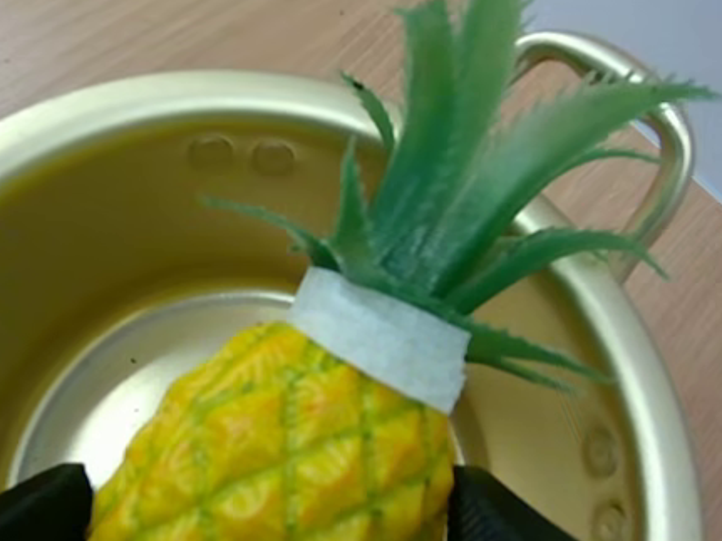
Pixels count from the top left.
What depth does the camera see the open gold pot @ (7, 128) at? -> 12.4 cm
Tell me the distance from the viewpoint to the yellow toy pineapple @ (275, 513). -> 8.4 cm
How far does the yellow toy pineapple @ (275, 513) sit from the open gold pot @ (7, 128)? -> 9.2 cm
